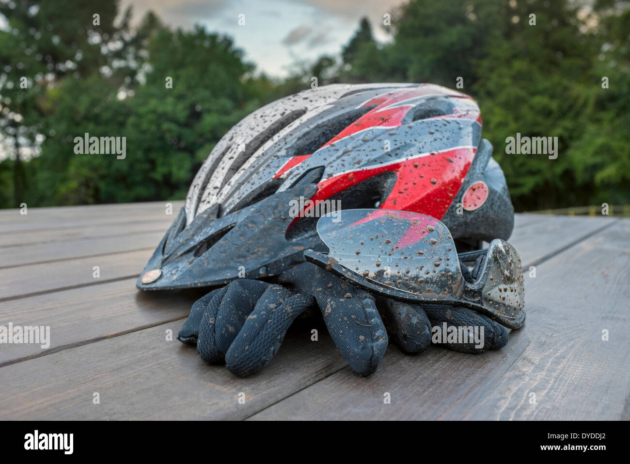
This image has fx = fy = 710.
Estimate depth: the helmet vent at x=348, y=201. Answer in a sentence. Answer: The distance between the camera and the helmet vent at x=348, y=201 comes out to 53.5cm.
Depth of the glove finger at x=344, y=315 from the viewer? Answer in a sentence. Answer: The glove finger at x=344, y=315 is at a depth of 40.9cm.
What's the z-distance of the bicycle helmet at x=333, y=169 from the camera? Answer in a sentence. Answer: In this image, the depth of the bicycle helmet at x=333, y=169 is roughly 51.9cm.
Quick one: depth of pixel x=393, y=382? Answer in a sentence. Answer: Pixel x=393, y=382 lies at roughly 38.5cm from the camera.
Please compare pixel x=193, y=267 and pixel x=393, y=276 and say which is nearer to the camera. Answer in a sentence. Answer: From the camera's viewpoint, the closer of pixel x=193, y=267 and pixel x=393, y=276 is pixel x=393, y=276.
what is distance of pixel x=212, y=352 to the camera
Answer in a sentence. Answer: Pixel x=212, y=352 appears at a camera distance of 39.8cm.
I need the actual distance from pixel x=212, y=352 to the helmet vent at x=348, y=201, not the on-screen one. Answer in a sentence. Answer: A straight line from pixel x=212, y=352 to the helmet vent at x=348, y=201 would be 18.4cm long.
